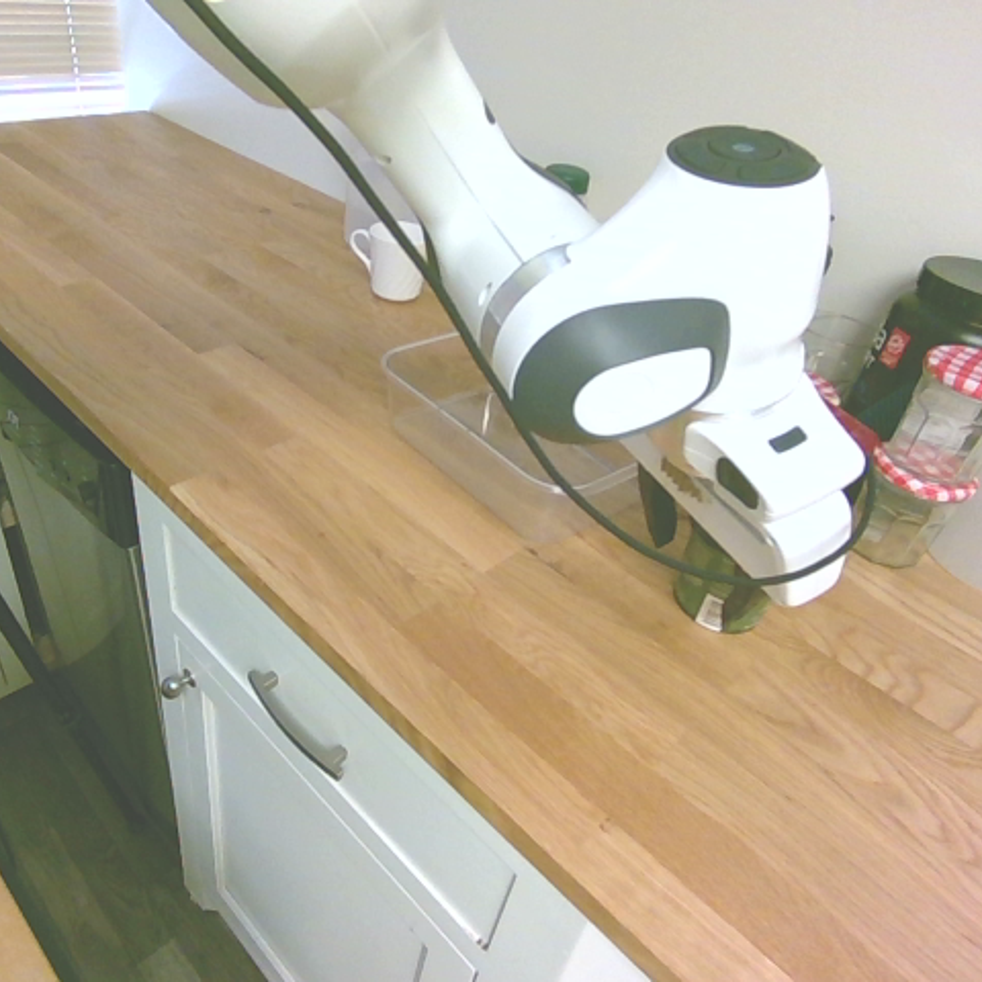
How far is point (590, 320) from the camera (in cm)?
36.5
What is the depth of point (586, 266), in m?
0.38
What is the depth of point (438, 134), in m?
0.40
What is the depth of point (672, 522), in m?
0.62
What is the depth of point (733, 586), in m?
0.55
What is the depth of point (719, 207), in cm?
35.3
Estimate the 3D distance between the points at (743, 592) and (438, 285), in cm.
28.7
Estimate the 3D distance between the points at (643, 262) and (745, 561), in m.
0.23
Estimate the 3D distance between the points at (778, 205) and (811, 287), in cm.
5.2
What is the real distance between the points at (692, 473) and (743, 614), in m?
0.12
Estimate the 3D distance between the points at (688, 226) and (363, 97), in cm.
16.1
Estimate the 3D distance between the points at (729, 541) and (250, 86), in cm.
38.9
